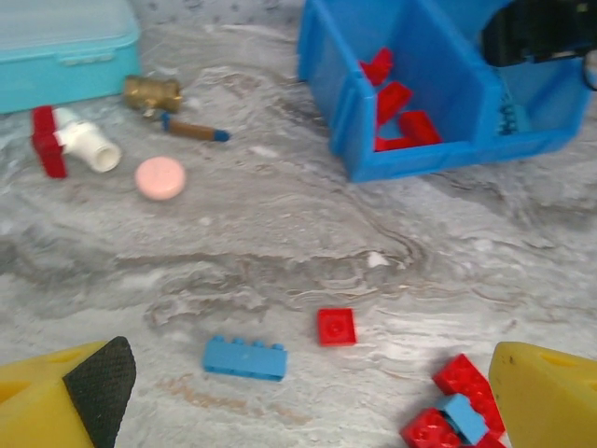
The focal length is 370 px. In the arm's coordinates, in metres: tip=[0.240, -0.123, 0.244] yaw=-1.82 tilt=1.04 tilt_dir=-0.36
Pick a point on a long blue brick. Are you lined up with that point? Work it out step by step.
Long blue brick: pixel (243, 357)
Where the gripper would land, going straight down: (256, 430)
Gap right in the picture ≈ -0.015 m
Gap up in the picture ≈ 0.047 m
Picture right, in the arm's axes = (cos(yaw), sin(yaw)) = (cos(-1.82), sin(-1.82)) = (-0.247, -0.969)
Picture up, in the arm's axes = (-sin(yaw), cos(yaw)) = (0.969, -0.247)
Move = gap right × picture right + gap up × picture up = -0.015 × (-0.247, -0.969) + 0.047 × (0.969, -0.247) = (0.049, 0.003) m
Target = tip + move = (0.240, -0.123) + (0.049, 0.003) = (0.289, -0.120) m
Length of the move = √(0.049² + 0.003²) = 0.049 m
Lined up (within 0.02 m)? 0.049 ≥ 0.02, so no
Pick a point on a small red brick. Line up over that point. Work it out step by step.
Small red brick: pixel (335, 327)
Where the gripper would land, going straight down: (256, 430)
Gap right in the picture ≈ 0.063 m
Gap up in the picture ≈ 0.081 m
Picture right, in the arm's axes = (cos(yaw), sin(yaw)) = (cos(-1.82), sin(-1.82)) = (-0.247, -0.969)
Picture up, in the arm's axes = (-sin(yaw), cos(yaw)) = (0.969, -0.247)
Move = gap right × picture right + gap up × picture up = 0.063 × (-0.247, -0.969) + 0.081 × (0.969, -0.247) = (0.063, -0.081) m
Target = tip + move = (0.240, -0.123) + (0.063, -0.081) = (0.303, -0.204) m
Length of the move = √(0.063² + (-0.081)²) = 0.103 m
Lined up before the move (within 0.02 m)? 0.103 ≥ 0.02, so no
